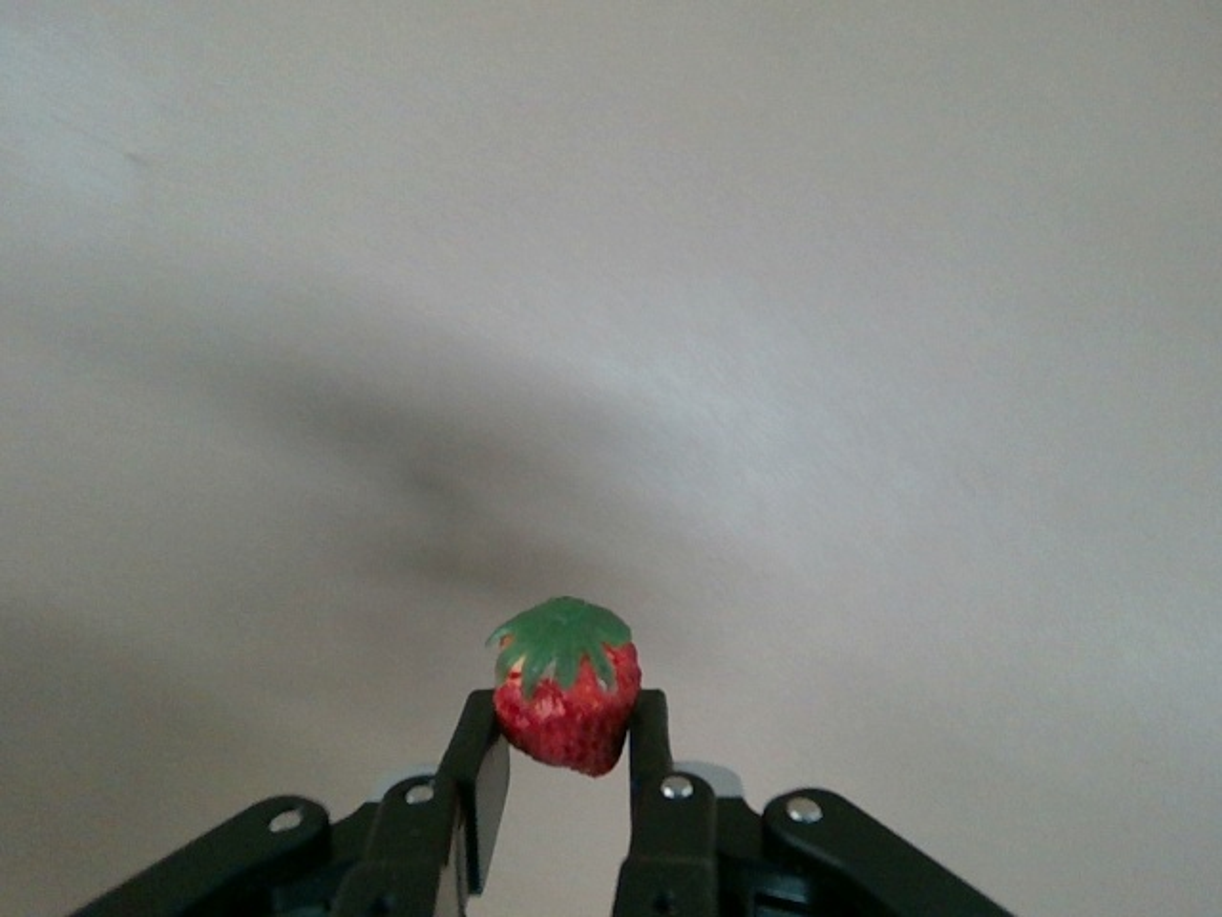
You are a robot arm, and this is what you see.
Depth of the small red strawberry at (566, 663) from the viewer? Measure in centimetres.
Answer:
It's roughly 13.9 cm from the lens.
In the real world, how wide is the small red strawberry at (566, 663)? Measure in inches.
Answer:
Maybe 1.1 in.
